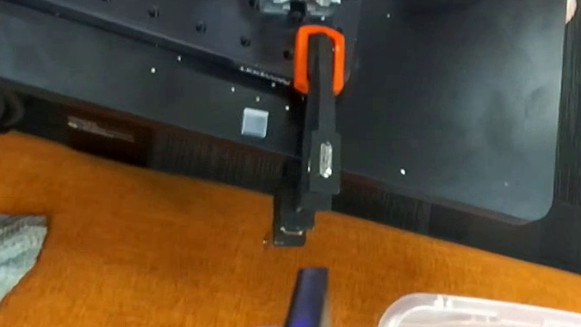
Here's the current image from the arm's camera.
> Next: the point at (137,180) or the black table @ (456,120), which is closer to the camera?
black table @ (456,120)
> what's the real distance the point at (137,180) to the black table @ (456,120)
In inches, please. Roughly is fine.
14
> If I'm looking through this camera, how far away is the point at (445,317), in inches? Roughly is fine.
21
> How far back from the lens is the point at (460,240), in inches? Roughly is fine.
47
